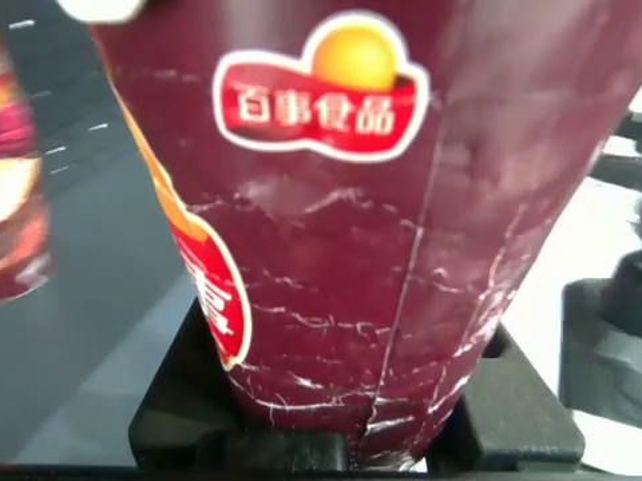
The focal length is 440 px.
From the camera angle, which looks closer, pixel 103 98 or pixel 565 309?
pixel 103 98

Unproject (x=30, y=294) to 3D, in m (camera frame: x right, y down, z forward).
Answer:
(-0.209, 0.039, 0.301)

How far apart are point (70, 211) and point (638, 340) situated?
57.2cm

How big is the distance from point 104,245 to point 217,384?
318 millimetres

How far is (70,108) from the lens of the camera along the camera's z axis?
0.373 meters

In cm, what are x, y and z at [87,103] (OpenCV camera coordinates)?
(-21.5, -12.7, 39.1)

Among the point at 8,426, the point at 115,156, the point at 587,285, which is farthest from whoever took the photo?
the point at 587,285

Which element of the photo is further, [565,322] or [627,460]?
[565,322]

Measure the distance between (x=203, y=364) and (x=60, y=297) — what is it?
28.1 centimetres

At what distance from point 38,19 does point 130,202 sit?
158 mm

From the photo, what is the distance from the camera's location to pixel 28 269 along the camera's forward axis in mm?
294

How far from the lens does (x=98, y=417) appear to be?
24.8 centimetres

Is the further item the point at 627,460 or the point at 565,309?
the point at 565,309

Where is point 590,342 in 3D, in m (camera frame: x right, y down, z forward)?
(0.281, 0.107, 0.471)

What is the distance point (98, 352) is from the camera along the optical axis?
28.0 cm

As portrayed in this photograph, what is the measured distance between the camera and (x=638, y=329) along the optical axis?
463 mm

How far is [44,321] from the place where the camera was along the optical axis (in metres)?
0.288

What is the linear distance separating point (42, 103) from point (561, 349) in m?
0.539

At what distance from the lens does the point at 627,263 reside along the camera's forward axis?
17.34 inches

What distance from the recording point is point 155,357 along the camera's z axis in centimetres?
28.6

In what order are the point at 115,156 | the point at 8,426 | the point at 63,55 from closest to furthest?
the point at 8,426 < the point at 63,55 < the point at 115,156

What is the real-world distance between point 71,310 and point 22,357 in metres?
0.044

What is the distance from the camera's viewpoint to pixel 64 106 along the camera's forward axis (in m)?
0.366
